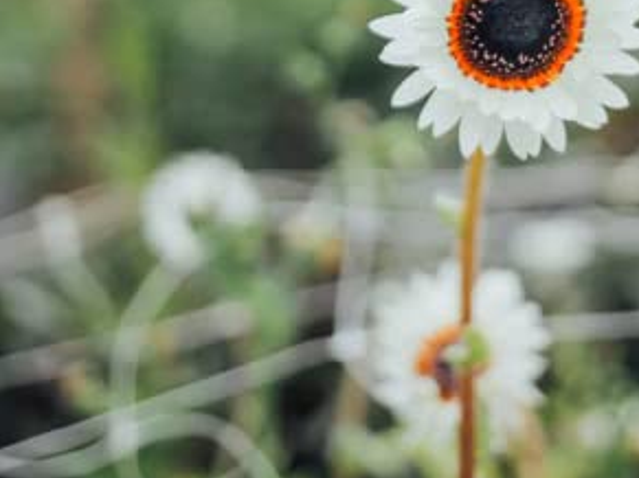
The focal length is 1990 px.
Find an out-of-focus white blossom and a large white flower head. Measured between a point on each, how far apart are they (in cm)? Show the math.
Out-of-focus white blossom: pixel (440, 336), depth ≈ 65.1 cm
Large white flower head: pixel (514, 18), depth ≈ 52.9 cm
Offset in the image plane ≈ 9.9 cm
Depth offset = 65.1 - 52.9 = 12.2 cm
Straight-line distance = √(offset in the image plane² + depth offset²) = √(9.9² + 12.2²) = 15.7 cm
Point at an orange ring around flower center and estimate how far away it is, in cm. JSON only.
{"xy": [503, 1], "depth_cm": 52.8}
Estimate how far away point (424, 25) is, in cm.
52.2
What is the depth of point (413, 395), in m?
0.643
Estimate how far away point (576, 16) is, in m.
0.532
